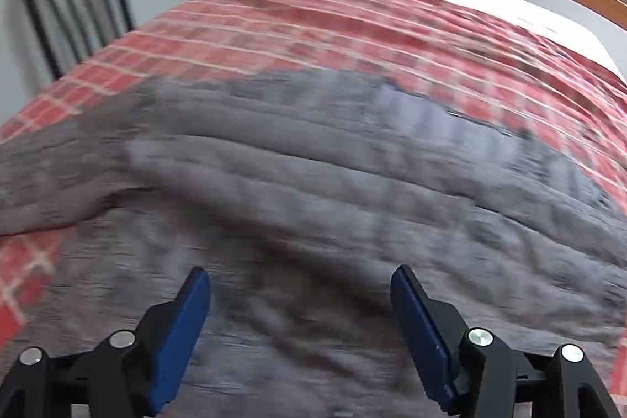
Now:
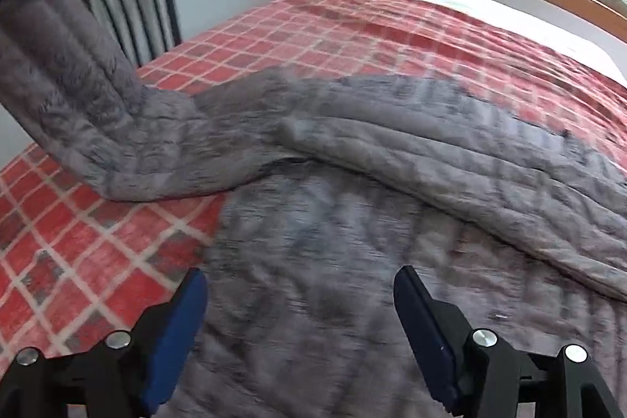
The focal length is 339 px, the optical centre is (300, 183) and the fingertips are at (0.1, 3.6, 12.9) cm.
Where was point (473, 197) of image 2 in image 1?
[331, 245]
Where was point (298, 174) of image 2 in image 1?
[141, 206]
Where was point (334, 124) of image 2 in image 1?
[182, 145]
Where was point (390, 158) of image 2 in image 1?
[229, 189]
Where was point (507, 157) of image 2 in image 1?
[413, 177]
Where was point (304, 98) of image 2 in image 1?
[165, 113]
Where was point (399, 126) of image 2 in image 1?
[259, 142]
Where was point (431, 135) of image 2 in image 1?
[300, 152]
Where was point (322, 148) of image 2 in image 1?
[160, 177]
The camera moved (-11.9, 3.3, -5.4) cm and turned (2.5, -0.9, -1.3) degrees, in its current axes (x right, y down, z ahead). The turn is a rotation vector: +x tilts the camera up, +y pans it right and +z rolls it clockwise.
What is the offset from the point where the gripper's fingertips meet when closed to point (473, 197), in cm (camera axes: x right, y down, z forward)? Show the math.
Same point in image 1: (331, 245)
Lens distortion: too large to triangulate
Depth ≈ 24.8 cm
Right of the camera ≈ 13.9 cm
Down from the camera ≈ 1.2 cm
Offset = (right, down, depth) - fingertips = (13.9, 1.2, 24.8) - (0.1, 3.6, 12.9) = (13.8, -2.4, 11.9) cm
Between the fingers? no
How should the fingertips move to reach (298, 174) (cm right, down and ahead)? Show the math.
Same point in image 1: (141, 206)
Lens distortion: too large to triangulate
Depth ≈ 28.7 cm
Right of the camera = (x - centre x) × depth / focal length = (298 - 300) × 28.7 / 339 = -0.2 cm
Down from the camera = (y - centre y) × depth / focal length = (174 - 183) × 28.7 / 339 = -0.8 cm
Offset = (right, down, depth) - fingertips = (-0.2, -0.8, 28.7) - (0.1, 3.6, 12.9) = (-0.3, -4.4, 15.8) cm
Between the fingers? no
